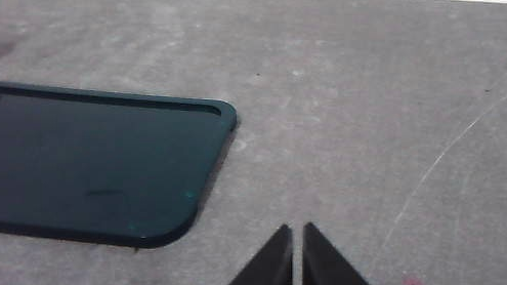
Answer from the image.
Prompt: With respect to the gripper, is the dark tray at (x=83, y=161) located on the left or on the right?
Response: It's left for the dark tray at (x=83, y=161).

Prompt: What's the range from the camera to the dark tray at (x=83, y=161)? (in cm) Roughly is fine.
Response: The depth is 33 centimetres.

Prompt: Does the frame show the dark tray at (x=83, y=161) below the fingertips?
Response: No.

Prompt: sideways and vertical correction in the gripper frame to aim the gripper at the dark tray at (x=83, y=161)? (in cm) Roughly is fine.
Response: The gripper should go 15 centimetres left and 7 centimetres down.

